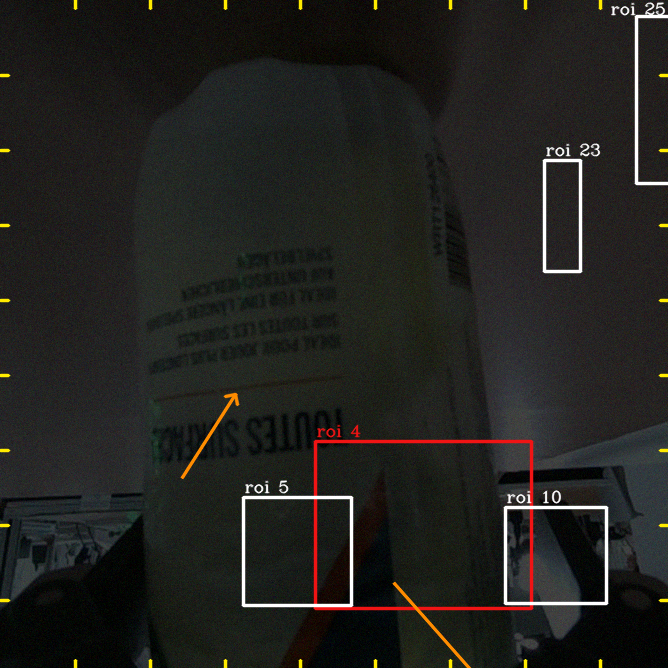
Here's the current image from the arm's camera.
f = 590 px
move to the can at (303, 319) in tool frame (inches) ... left: 0.3 / up: 2.6 / back: 2.1
